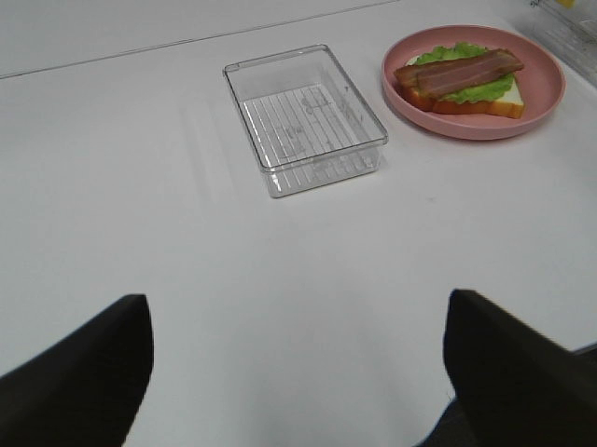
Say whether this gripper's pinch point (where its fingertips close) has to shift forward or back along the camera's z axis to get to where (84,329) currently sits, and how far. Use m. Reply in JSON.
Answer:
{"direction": "back", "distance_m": 0.024}

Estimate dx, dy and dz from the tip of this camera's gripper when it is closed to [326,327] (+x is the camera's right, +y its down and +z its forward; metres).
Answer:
(0.025, 0.071, 0.260)

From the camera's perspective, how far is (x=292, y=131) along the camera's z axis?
0.54 metres

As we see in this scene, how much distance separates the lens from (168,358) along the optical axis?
37.0cm

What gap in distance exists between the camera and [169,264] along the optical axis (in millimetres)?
429

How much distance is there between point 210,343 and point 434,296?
0.19m

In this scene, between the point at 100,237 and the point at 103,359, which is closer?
the point at 103,359

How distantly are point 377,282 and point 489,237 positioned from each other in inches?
4.69

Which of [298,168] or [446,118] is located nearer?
[298,168]

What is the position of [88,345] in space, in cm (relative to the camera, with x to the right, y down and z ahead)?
(-4.0, 2.7, 9.0)

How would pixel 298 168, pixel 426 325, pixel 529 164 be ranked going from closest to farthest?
pixel 426 325, pixel 298 168, pixel 529 164

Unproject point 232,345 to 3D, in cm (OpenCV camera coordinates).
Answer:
(-5.2, 11.6, 37.5)

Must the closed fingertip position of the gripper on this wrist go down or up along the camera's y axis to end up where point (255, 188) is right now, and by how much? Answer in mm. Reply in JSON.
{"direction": "up", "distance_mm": 47}

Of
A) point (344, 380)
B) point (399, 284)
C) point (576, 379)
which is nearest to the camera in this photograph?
point (576, 379)

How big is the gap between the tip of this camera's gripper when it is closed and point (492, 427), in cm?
5.0

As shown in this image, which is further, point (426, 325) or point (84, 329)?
point (426, 325)

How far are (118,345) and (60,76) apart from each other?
2.111ft

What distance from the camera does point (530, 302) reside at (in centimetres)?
38.9

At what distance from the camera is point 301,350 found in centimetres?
36.9

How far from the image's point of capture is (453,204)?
18.15 inches

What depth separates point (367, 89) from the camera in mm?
590

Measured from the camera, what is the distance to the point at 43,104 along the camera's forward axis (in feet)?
1.96

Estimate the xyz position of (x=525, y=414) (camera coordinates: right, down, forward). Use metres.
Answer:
(0.042, 0.039, 0.085)

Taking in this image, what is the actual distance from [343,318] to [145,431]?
17.2 cm

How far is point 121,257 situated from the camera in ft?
1.43

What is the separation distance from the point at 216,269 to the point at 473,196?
265 millimetres

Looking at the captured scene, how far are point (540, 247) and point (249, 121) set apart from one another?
1.121 ft
